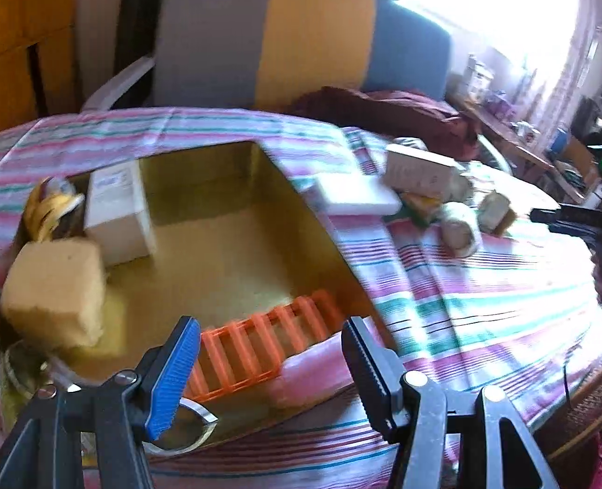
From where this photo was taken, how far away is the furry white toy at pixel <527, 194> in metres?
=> The camera can't see the furry white toy from here.
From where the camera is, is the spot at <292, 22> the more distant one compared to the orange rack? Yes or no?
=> Yes
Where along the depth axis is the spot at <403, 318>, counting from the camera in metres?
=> About 0.248 meters
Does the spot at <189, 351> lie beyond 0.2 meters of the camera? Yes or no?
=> No
